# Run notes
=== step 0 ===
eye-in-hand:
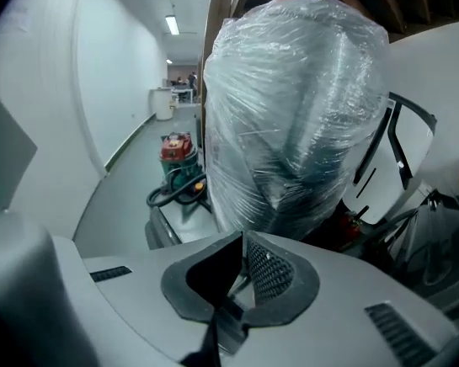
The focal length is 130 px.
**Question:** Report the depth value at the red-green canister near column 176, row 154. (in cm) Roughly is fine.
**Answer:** About 87 cm

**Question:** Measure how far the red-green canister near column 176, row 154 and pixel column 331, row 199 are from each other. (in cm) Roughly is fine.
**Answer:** About 93 cm

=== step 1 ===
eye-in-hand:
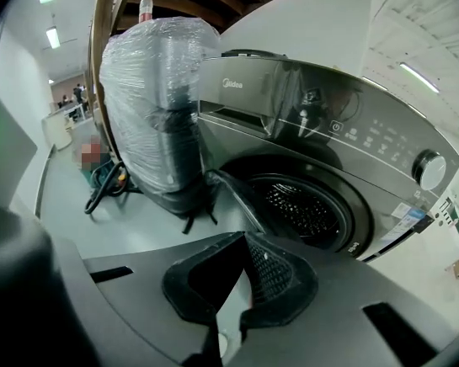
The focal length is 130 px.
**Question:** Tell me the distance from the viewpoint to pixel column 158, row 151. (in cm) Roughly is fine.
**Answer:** About 54 cm

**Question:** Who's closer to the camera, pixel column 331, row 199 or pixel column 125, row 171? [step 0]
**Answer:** Pixel column 331, row 199

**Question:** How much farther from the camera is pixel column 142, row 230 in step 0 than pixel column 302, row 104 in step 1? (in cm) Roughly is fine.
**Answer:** 67 cm

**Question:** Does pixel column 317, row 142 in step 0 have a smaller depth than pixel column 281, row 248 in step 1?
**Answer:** Nope

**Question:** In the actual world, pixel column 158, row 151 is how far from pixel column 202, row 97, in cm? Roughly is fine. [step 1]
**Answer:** About 40 cm

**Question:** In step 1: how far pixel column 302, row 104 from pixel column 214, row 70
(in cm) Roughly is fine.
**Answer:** About 18 cm

